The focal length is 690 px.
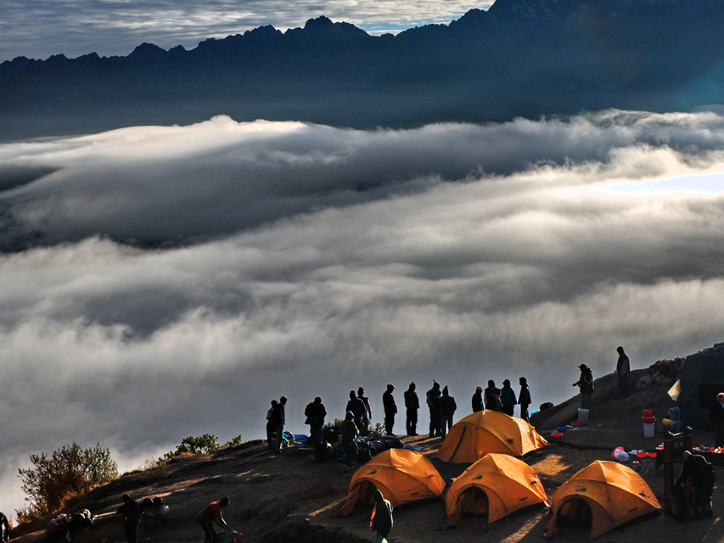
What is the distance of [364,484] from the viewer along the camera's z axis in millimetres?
20673

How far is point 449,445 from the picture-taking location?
950 inches

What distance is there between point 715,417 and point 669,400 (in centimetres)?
592

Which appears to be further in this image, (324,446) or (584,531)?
(324,446)

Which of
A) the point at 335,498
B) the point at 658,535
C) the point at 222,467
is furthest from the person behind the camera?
the point at 222,467

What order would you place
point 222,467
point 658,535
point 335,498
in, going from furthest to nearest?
point 222,467, point 335,498, point 658,535

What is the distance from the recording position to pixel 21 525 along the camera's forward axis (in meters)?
27.3

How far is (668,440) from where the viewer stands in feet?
57.5

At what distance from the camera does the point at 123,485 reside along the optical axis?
28035 mm

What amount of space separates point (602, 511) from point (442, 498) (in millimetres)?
4999

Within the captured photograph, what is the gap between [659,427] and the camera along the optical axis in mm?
25085

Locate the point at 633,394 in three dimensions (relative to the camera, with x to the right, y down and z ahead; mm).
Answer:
(11472, 5184, 29248)

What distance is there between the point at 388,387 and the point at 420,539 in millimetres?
10144

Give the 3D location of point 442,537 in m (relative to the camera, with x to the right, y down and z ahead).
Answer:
(2.13, 7.03, 18.24)

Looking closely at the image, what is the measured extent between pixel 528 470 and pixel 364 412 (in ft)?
26.5

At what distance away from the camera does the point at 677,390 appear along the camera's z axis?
2559cm

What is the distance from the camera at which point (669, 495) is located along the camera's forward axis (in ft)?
59.1

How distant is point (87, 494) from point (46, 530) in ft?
17.0

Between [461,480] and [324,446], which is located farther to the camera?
[324,446]

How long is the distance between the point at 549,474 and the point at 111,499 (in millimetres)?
16464

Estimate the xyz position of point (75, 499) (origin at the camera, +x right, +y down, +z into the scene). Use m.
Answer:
(-12.13, 9.67, 29.14)

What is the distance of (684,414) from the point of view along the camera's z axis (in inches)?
976

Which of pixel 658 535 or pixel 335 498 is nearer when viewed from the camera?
pixel 658 535
